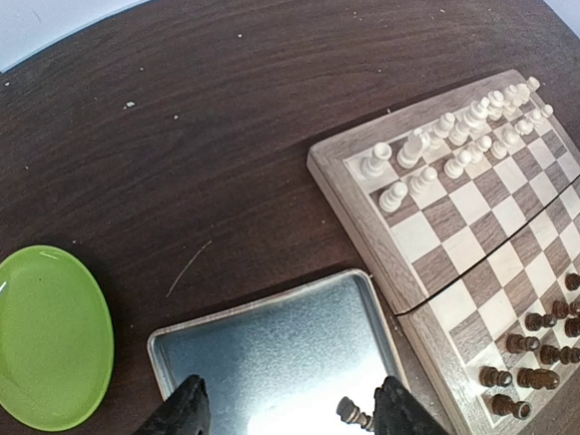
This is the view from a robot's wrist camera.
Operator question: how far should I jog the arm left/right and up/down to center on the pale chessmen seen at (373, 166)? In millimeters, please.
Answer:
59 mm to the right; 24 mm up
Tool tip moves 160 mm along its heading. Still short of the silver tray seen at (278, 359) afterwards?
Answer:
No
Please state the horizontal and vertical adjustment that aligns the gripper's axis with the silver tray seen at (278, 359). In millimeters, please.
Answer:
10 mm to the left; 98 mm down
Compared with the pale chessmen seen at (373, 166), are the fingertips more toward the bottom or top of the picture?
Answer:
Bottom
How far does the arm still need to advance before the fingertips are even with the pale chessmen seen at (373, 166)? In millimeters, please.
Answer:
About 171 mm
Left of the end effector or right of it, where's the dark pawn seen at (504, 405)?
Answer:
Right
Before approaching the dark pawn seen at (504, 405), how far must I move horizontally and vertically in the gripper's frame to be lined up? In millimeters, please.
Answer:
157 mm to the right; 114 mm down
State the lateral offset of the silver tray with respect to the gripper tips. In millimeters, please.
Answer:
10 mm to the left
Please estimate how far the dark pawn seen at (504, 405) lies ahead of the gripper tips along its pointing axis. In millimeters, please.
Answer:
About 52 mm
